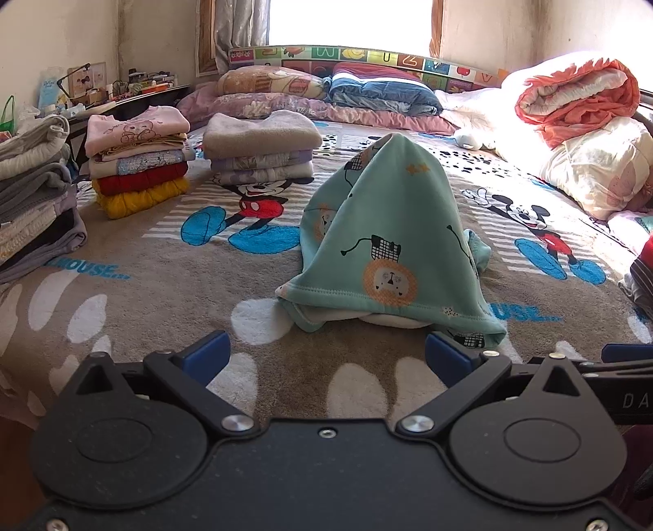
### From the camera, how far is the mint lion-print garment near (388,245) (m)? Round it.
0.33m

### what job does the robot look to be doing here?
folding and stacking clothes

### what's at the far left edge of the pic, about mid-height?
a stack of folded clothes

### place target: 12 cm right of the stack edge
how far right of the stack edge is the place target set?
It's set to 12 cm right of the stack edge.

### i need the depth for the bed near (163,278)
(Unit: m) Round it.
0.36m

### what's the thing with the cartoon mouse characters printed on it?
a blanket spread on the bed

